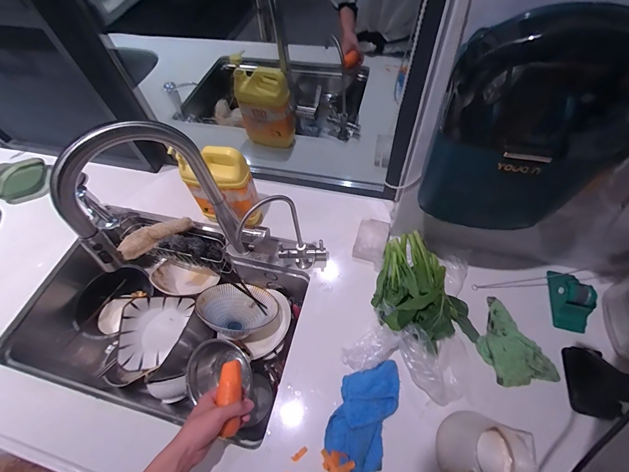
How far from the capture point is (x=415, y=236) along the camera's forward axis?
2.256 ft

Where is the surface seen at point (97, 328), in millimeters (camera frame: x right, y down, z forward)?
(-587, 251, 813)

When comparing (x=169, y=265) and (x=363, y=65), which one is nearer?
(x=169, y=265)

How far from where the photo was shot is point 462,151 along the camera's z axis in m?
0.407

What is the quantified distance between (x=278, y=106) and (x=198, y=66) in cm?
60.8

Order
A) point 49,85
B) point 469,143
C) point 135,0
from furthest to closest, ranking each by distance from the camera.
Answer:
1. point 135,0
2. point 49,85
3. point 469,143

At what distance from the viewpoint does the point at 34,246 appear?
0.799m

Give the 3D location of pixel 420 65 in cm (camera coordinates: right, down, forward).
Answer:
(17.5, -28.2, 49.7)

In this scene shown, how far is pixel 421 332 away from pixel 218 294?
0.522m

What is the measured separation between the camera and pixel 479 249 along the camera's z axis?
0.659 meters

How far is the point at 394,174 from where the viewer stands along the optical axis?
69.9 cm

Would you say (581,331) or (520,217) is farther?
(581,331)

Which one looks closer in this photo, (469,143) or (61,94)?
(469,143)

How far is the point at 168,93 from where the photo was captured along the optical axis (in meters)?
0.965

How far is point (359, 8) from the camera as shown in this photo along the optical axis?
100.5 cm

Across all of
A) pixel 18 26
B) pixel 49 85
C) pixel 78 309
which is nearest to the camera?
pixel 18 26

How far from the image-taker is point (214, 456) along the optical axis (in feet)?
1.707

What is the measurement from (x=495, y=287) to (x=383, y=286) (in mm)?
250

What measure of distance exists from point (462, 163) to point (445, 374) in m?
0.396

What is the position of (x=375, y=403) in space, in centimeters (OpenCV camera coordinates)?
(10.9, 30.1, 53.9)

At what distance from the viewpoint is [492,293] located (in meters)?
0.646

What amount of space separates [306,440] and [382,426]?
13.7cm

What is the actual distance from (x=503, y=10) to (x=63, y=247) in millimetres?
1067
